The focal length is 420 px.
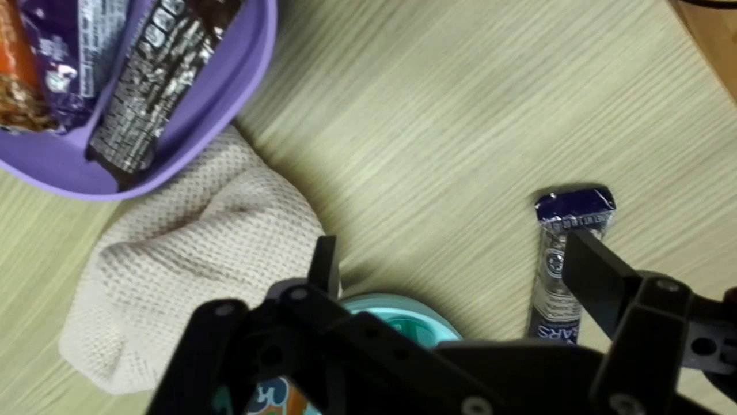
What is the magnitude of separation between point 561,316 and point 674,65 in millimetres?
160

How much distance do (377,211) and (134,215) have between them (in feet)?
0.465

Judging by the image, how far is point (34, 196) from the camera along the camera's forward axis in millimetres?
263

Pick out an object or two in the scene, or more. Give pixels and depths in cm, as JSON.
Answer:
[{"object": "beige cloth", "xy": [208, 248], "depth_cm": 21.0}]

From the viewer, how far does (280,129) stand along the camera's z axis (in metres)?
0.239

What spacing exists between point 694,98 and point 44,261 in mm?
415

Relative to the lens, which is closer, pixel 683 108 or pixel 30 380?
pixel 683 108

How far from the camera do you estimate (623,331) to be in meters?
0.087

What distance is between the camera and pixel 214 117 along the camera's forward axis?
214 millimetres

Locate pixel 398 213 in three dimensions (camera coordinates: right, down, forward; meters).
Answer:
(0.017, 0.007, 0.266)

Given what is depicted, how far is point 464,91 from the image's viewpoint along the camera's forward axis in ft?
0.746

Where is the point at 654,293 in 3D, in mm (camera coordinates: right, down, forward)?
(72, 23, 106)

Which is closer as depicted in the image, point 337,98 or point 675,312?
point 675,312

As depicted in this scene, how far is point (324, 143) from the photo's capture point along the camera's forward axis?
0.243m

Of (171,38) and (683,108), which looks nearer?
(171,38)

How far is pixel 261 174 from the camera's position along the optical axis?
226 millimetres

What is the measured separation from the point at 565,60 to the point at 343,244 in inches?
6.60

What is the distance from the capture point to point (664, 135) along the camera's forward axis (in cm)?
23.7
